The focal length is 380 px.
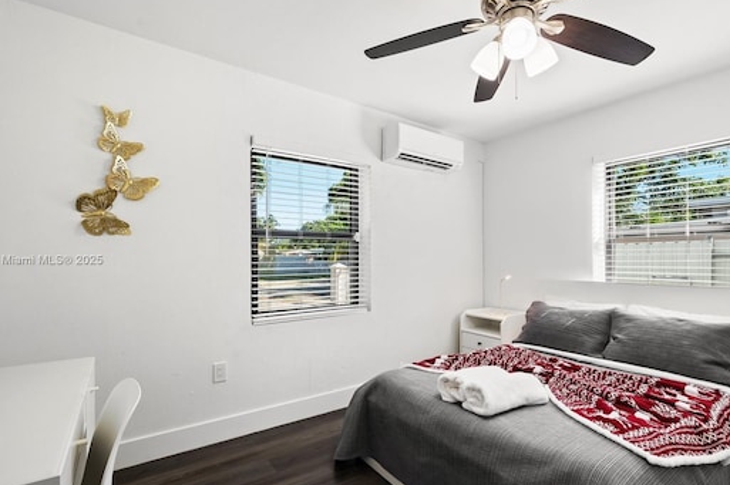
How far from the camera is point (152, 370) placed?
7.60ft

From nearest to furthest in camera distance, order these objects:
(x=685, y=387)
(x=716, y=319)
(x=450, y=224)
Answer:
1. (x=685, y=387)
2. (x=716, y=319)
3. (x=450, y=224)

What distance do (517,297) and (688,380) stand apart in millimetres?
1739

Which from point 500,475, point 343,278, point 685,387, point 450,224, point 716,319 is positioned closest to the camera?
point 500,475

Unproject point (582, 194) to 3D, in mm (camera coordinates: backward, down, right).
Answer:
(-3334, -415, 1913)

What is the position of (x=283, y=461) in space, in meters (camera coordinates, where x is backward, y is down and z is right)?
(-2.27, 1.33, -0.48)

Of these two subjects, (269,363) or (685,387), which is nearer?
(685,387)

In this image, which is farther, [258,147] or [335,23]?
[258,147]

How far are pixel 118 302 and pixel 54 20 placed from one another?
152 cm

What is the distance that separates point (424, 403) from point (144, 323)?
1.69m

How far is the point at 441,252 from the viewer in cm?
380

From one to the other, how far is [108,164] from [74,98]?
1.19 feet

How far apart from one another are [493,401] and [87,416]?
1597 millimetres

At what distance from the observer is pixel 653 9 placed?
6.54ft

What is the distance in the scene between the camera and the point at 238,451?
7.89 feet

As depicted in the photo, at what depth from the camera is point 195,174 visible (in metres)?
2.50

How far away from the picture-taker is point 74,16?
85.5 inches

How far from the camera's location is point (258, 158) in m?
2.83

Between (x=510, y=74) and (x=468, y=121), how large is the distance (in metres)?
0.88

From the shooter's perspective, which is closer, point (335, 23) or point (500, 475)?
point (500, 475)

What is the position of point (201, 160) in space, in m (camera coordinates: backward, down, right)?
(-2.53, -0.52, -1.04)

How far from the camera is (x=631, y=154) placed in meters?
3.05

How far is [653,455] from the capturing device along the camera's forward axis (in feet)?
4.11
